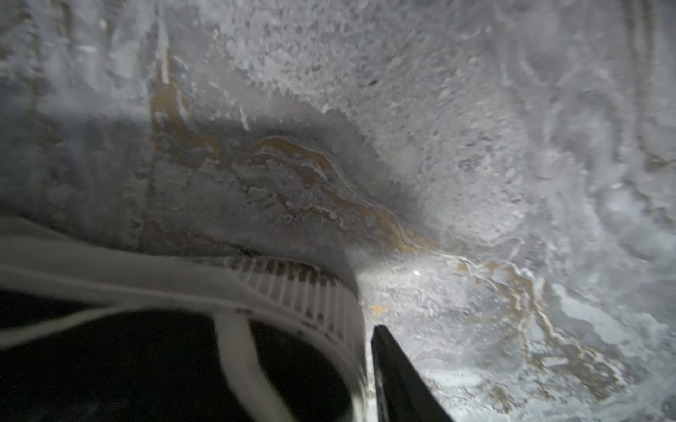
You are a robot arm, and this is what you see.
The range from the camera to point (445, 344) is 138 mm.
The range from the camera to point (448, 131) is 98 mm.
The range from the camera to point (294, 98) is 90 mm.
